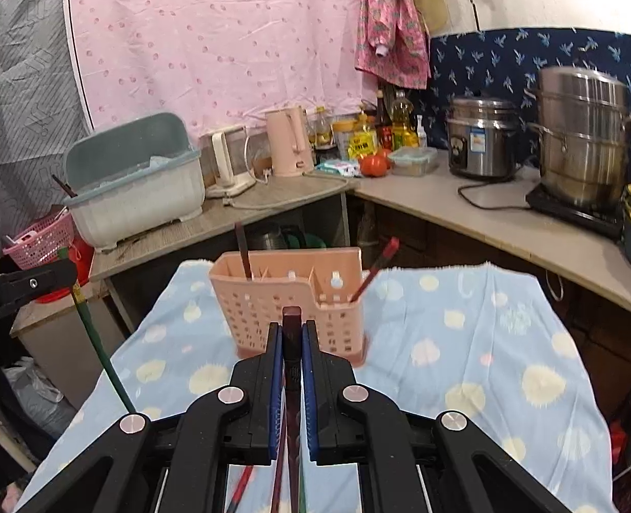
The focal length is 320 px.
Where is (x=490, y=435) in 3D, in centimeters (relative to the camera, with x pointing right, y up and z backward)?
(19.5, -19.3, -26.8)

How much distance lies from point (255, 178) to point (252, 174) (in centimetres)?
3.2

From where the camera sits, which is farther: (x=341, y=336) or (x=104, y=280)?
(x=104, y=280)

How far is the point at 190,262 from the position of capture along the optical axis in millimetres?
696

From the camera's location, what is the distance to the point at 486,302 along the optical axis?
0.450m

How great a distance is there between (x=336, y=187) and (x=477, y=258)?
45.0 cm

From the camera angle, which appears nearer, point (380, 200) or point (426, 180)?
point (380, 200)

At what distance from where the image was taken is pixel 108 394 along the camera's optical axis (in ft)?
1.258

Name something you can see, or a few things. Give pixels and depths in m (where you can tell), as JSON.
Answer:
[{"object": "thin dark red chopstick", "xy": [292, 449]}, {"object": "soft blue spotted cloth", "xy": [470, 372], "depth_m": 0.352}, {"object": "pink plastic basket", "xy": [284, 299]}]

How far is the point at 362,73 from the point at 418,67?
0.257m

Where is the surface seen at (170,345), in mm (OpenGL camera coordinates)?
(-242, -151, -481)

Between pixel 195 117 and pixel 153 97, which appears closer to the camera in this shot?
pixel 153 97

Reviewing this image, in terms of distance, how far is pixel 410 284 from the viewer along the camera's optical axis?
52.8cm

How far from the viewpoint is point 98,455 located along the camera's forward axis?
0.144ft

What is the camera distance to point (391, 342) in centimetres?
43.3

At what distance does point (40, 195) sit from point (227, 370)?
0.928 meters

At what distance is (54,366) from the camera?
67.3 cm

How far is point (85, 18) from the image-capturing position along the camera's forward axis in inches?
23.71
